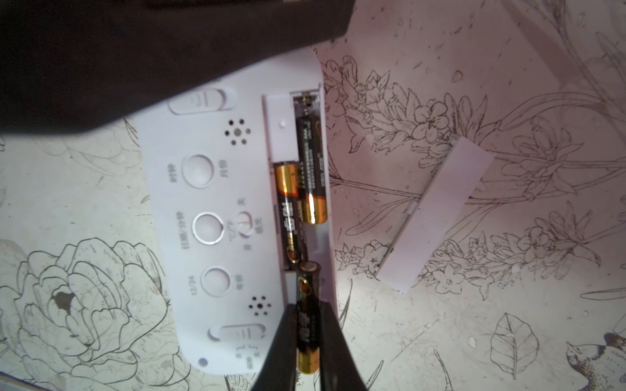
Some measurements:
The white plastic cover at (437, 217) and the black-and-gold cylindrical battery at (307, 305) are 4 in apart.
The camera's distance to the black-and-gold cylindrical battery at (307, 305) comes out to 3 in.
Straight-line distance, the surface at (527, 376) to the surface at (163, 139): 10 in.
